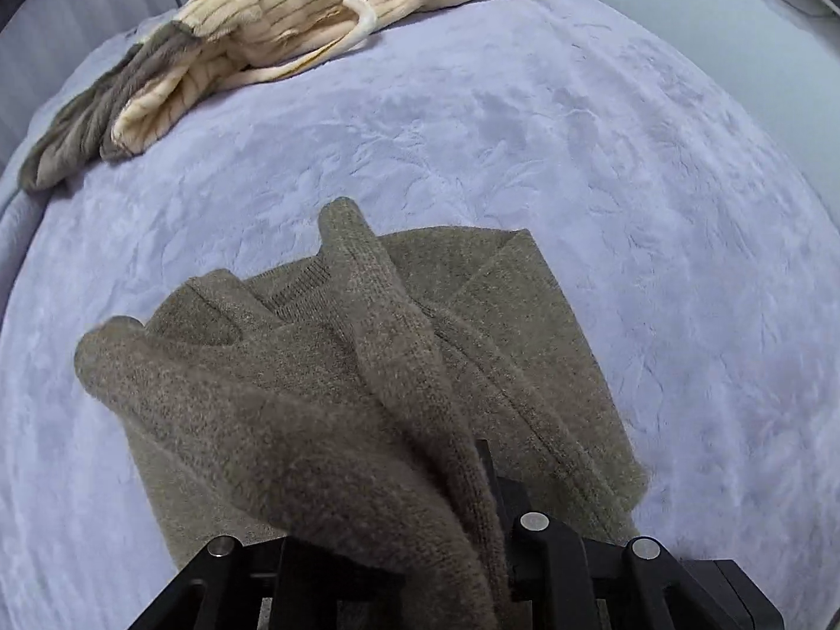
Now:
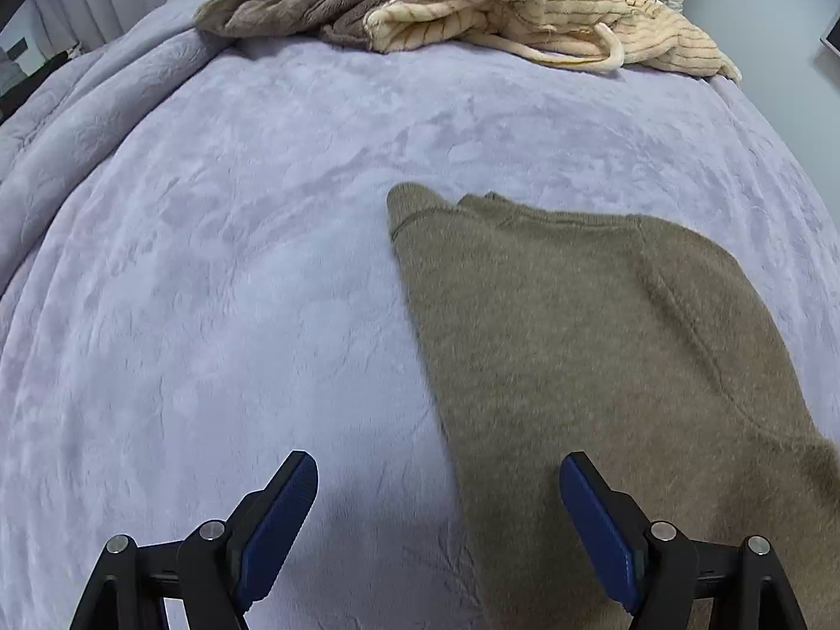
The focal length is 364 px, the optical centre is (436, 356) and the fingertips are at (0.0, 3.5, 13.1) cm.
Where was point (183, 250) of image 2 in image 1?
[41, 418]
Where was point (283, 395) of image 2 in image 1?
[114, 513]
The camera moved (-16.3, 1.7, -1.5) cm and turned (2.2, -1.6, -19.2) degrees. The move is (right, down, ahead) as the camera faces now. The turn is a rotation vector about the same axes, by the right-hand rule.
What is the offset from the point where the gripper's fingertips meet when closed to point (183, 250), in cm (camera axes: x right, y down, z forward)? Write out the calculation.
Match in image 1: (41, 418)
Lens distortion: too large to triangulate
Estimated depth ≈ 19.2 cm
Right of the camera ≈ -16.8 cm
Down from the camera ≈ -7.0 cm
Offset = (right, down, depth) - fingertips = (-16.8, -7.0, 19.2) - (0.0, 3.5, 13.1) = (-16.8, -10.5, 6.1) cm
Between the fingers? no
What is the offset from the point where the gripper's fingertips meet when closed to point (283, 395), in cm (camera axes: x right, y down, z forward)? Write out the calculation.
Match in image 1: (114, 513)
Lens distortion: too large to triangulate
Estimated depth ≈ 17.6 cm
Right of the camera ≈ -7.9 cm
Down from the camera ≈ 2.0 cm
Offset = (right, down, depth) - fingertips = (-7.9, 2.0, 17.6) - (0.0, 3.5, 13.1) = (-7.9, -1.5, 4.5) cm
Between the fingers? no
